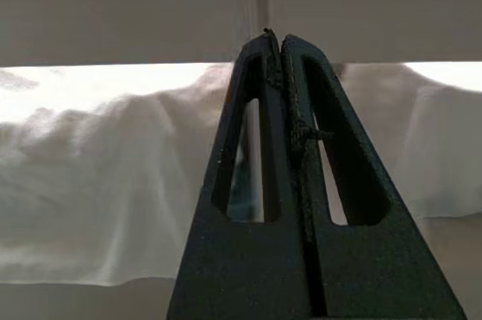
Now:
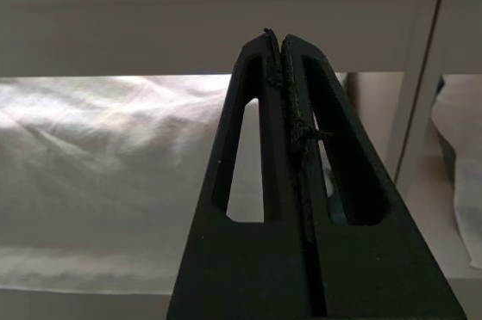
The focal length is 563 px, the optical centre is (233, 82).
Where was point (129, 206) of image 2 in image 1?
[36, 198]
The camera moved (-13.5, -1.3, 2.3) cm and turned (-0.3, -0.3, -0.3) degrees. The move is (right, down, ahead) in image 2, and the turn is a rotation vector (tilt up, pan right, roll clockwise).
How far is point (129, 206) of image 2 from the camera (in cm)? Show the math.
In image 1: (36, 198)
Lens distortion: small
Without the rotation = (36, 198) rotated by (0.3, 0.3, 0.3) degrees = (39, 194)
Shift in x = 39 - 129 = -90 px
Pixels from centre = 39 - 233 = -194 px
Depth = (focal length * move right - pixels from centre * move ahead) / shift = (563 * (-13.5) - (-194) * 2.3) / (-90) = (-7600.5 - (-446.2)) / (-90) = -7154.3 / (-90) = 79.5 cm
